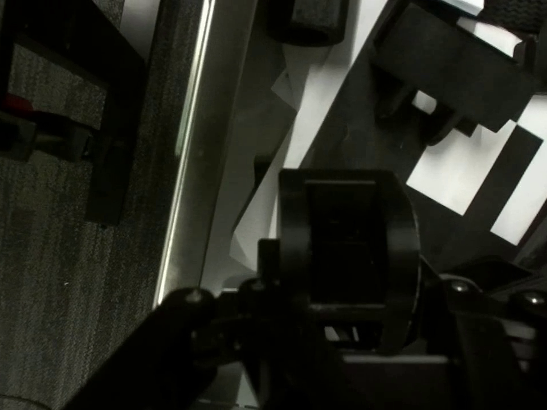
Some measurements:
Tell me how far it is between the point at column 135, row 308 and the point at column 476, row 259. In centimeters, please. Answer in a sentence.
A string stretched from the point at column 135, row 308 to the point at column 476, row 259 would measure 86.8 cm.
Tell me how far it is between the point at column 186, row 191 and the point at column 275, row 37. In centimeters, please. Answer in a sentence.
A string stretched from the point at column 186, row 191 to the point at column 275, row 37 would measure 10.9 cm.
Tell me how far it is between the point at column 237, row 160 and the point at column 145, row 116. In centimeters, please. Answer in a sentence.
A string stretched from the point at column 237, row 160 to the point at column 145, row 116 would measure 73.5 cm.
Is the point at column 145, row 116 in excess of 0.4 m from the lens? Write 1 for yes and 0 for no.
1
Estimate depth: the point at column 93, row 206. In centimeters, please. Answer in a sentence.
Measured from the camera, the point at column 93, row 206 is 87.8 cm away.
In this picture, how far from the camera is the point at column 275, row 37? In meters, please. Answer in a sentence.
The point at column 275, row 37 has a depth from the camera of 0.225 m.
